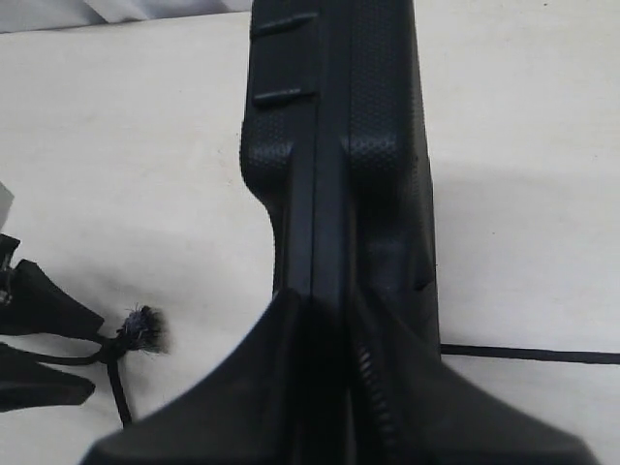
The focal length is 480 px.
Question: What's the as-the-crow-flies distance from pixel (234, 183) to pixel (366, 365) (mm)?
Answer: 314 millimeters.

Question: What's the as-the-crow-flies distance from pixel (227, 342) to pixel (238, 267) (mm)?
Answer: 55 millimeters.

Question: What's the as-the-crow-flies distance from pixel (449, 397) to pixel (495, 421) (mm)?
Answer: 9 millimeters.

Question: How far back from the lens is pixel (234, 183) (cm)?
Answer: 38.8 centimeters.

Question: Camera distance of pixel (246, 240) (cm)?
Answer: 37.0 centimeters.

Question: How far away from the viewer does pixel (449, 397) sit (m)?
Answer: 0.069 meters.

